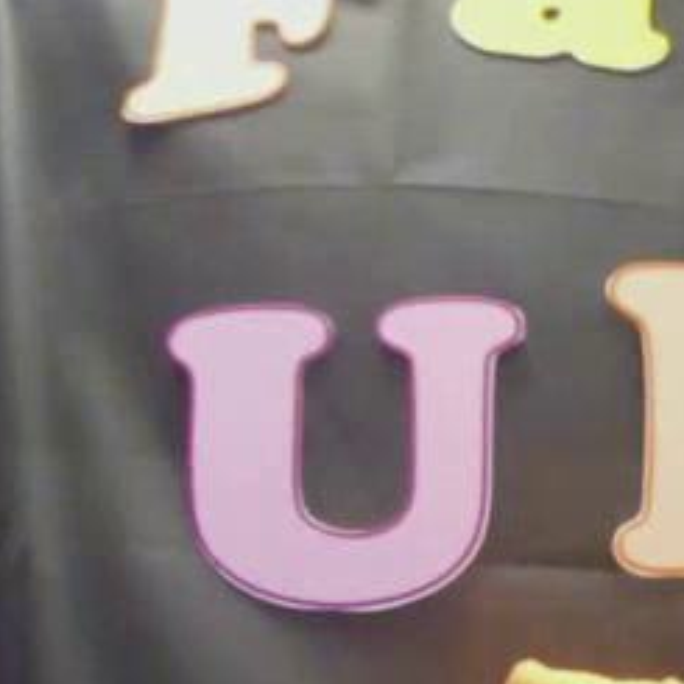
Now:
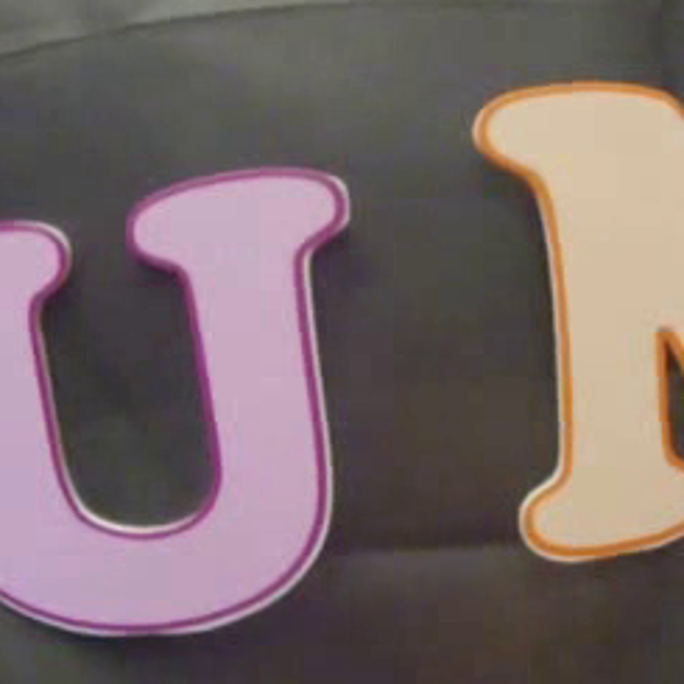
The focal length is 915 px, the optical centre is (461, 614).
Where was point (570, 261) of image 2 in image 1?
[660, 378]
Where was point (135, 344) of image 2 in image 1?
[366, 401]
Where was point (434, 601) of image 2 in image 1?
[541, 605]
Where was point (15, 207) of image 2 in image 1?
[297, 294]
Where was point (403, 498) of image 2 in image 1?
[533, 529]
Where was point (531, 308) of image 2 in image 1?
[633, 409]
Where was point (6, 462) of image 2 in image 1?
[254, 472]
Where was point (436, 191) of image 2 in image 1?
[580, 322]
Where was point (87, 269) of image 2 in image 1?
[343, 346]
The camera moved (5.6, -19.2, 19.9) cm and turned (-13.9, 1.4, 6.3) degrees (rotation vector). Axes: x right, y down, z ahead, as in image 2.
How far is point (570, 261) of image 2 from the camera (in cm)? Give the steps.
Match in image 1: (660, 378)
Lens distortion: too large to triangulate
Estimated depth ≈ 46.4 cm
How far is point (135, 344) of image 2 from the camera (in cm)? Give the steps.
Match in image 1: (366, 401)
Lens distortion: too large to triangulate
Estimated depth ≈ 47.5 cm
